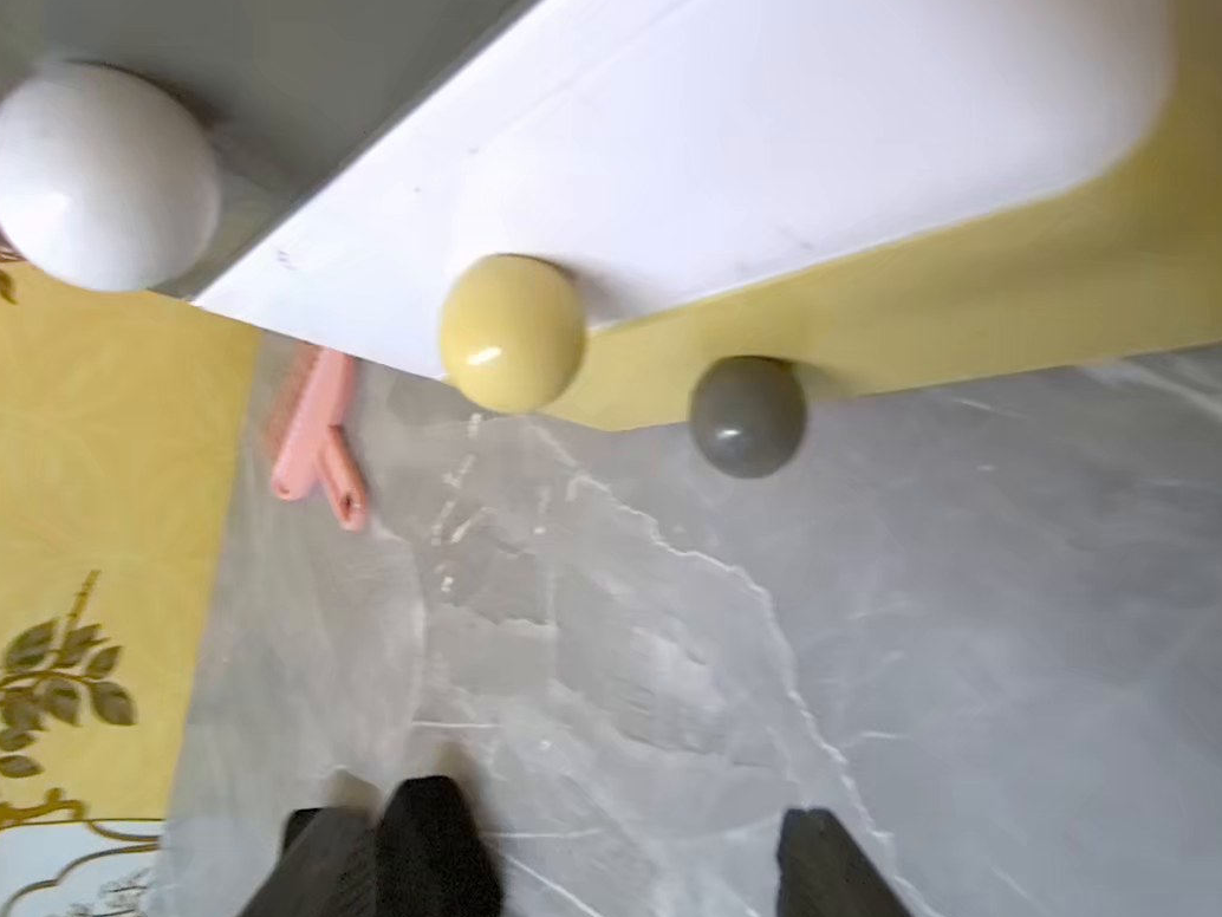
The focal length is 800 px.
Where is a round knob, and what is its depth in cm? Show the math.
Location: (515, 336)
Edges: (440, 334), (585, 334)
Apparent size = 585 - 440 = 145 px
Physical size ≈ 2.8 cm
Depth = focal length · physical size / apparent size = 800 · 2.8 / 145 = 15.4 cm
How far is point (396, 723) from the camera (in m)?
0.363
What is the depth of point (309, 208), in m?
0.145
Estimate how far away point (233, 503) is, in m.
0.633
